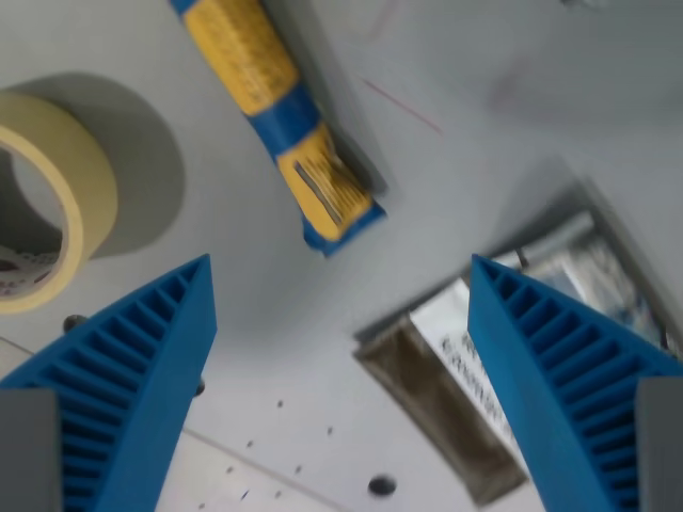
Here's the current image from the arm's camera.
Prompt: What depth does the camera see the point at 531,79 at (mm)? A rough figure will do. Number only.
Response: 310

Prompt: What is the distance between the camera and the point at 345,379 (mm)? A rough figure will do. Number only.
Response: 381

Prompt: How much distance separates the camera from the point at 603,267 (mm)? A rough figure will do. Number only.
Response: 317

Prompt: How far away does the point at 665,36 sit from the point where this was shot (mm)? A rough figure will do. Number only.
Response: 301

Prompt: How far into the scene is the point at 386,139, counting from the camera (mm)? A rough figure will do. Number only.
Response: 322

